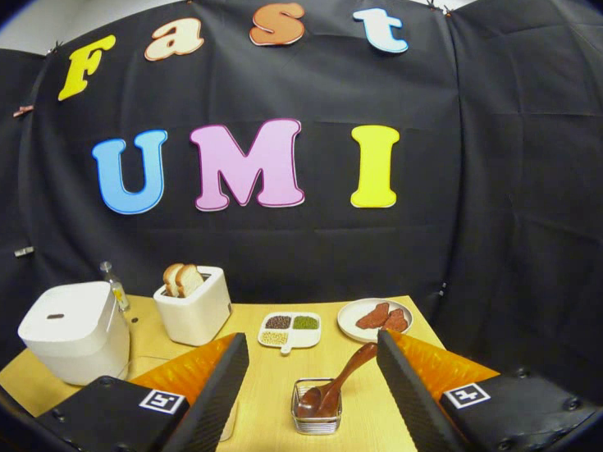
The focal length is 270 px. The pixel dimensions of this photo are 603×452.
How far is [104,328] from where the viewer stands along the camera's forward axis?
0.379 metres

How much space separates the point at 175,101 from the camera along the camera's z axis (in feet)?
2.301

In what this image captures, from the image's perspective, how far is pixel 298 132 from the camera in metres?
0.777

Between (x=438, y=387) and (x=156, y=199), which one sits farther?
(x=156, y=199)

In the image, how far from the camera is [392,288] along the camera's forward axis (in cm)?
92.2

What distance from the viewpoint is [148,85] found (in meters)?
0.666

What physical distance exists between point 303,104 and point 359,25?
0.473m

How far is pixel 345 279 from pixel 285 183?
1.392 feet

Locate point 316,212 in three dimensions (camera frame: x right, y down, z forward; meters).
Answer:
(0.047, -0.050, 0.839)

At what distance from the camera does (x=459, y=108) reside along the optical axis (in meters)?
0.799

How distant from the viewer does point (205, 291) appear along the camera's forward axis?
0.594 meters

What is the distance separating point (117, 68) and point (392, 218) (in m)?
1.210

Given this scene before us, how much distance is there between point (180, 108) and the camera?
0.710 metres

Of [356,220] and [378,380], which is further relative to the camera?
[356,220]

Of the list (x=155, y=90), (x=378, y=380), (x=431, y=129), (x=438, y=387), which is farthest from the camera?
(x=431, y=129)

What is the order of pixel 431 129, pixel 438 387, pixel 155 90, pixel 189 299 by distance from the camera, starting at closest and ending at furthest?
1. pixel 438 387
2. pixel 189 299
3. pixel 155 90
4. pixel 431 129

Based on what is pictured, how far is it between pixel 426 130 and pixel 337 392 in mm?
916

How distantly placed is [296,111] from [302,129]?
7.0 cm

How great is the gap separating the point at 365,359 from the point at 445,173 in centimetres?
80.9

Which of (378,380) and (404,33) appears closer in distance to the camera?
(378,380)

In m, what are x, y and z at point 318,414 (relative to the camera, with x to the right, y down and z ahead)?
(0.022, 0.317, 0.293)

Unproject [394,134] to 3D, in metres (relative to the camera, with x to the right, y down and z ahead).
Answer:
(0.312, -0.351, 0.804)

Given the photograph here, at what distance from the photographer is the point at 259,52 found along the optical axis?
688mm
